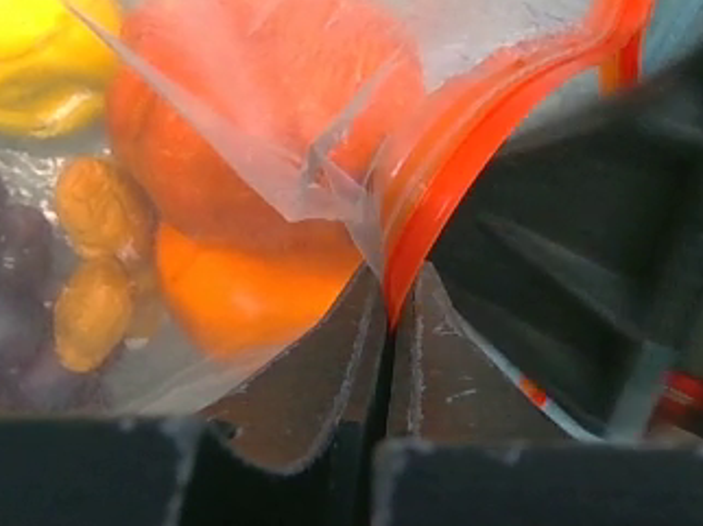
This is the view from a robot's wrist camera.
Which of these two is further from the camera: point (94, 324), point (568, 136)? Answer in JSON. -> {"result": "point (94, 324)"}
Estimate depth: point (413, 417). (Unit: cm) Answer in JSON. -> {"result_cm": 8.2}
Give the 3D distance separating point (94, 324) and point (413, 417). (Unit: cm) Answer in JSON. -> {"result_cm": 20.8}
Point (337, 326) and point (108, 151): which one is nearer to the camera? Answer in JSON. -> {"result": "point (337, 326)"}
Give me the depth of point (140, 134). (Unit: cm) Answer in JSON. -> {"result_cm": 24.2}
How far does the camera sit from point (647, 291) (cm)? Answer in JSON. -> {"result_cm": 15.7}
